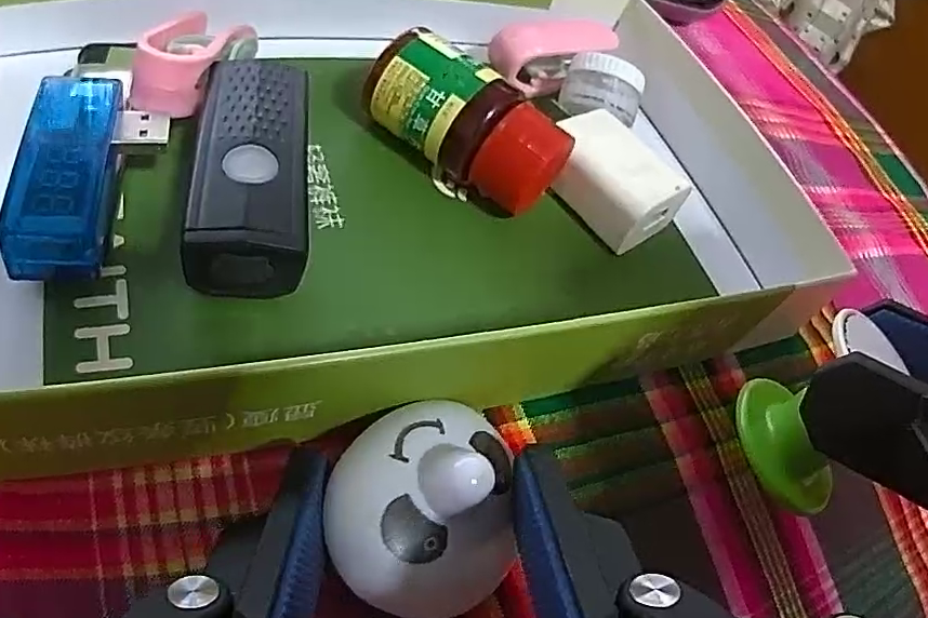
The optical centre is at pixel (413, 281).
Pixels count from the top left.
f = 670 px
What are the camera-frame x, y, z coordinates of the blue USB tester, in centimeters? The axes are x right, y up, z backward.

(-7.4, 2.3, -12.3)

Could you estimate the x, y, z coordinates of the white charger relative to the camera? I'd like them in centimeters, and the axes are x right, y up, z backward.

(5.9, 3.0, -18.0)

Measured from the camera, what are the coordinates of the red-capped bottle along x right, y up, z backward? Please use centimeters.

(1.4, 4.4, -16.9)

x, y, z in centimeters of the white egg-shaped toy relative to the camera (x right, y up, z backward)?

(0.1, -3.8, -10.7)

